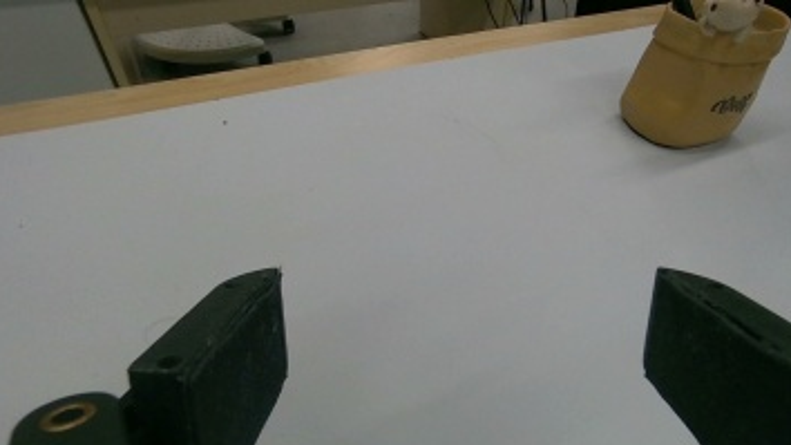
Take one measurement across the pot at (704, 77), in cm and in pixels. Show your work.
True size ≈ 7.7 cm
Opposite edges: (650, 43), (756, 96)
Apparent size = √((756 − 650)² + (96 − 43)²) = 119 px
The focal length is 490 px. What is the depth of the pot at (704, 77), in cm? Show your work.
Depth = focal length × true size / apparent size = 490 × 7.7 / 119 = 31.7 cm
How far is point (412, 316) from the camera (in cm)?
22.5
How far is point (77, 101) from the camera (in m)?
0.399
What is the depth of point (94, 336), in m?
0.212
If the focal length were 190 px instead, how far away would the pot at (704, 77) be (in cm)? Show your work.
Depth = focal length × true size / apparent size = 190 × 7.7 / 119 = 12.3 cm
